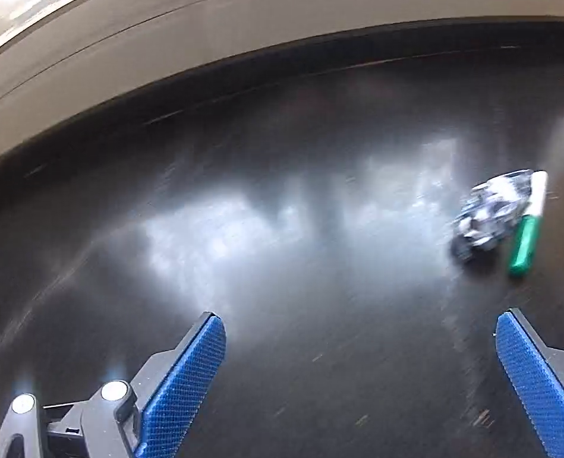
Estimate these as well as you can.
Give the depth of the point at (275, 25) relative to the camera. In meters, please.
The depth is 0.356m.
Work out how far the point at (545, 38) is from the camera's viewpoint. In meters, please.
It's roughly 0.366m from the lens.
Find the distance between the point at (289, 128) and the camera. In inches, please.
The point at (289, 128) sits about 13.5in away.
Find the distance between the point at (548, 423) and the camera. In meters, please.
Estimated at 0.063m.
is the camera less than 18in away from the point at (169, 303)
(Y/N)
Y
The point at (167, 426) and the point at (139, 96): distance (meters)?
The distance is about 0.387m.
